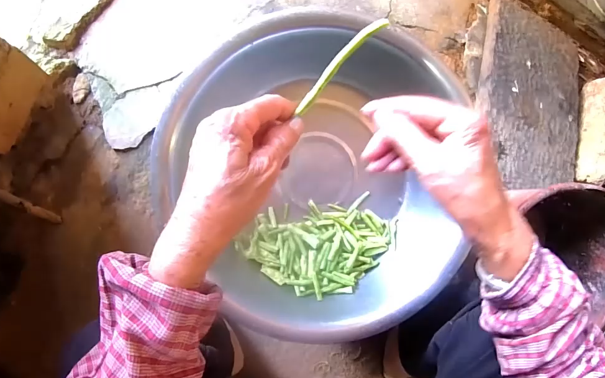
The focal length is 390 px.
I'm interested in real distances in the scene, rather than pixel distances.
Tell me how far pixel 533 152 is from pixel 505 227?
0.639m

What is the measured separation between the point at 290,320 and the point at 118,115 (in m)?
0.622

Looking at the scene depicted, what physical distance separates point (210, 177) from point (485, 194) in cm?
18.3

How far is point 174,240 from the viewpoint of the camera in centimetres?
23.0

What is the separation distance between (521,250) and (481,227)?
0.126 ft

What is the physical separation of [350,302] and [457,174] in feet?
0.959

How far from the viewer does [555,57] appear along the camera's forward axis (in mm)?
791

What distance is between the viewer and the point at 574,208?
1.910ft

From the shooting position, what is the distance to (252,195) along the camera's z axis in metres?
0.242

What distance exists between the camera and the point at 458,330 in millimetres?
397

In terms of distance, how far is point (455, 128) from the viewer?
25.5 cm

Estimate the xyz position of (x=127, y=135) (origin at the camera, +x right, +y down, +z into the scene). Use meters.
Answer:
(-0.381, -0.130, 0.779)

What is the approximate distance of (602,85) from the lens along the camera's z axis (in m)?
0.740

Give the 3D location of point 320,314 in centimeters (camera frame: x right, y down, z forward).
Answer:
(2.3, 16.1, 47.6)

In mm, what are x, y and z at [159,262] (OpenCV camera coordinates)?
(-91, 44, 229)

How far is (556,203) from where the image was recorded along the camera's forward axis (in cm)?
63.2

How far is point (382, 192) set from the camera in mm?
569

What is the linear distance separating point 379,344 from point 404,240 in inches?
10.15
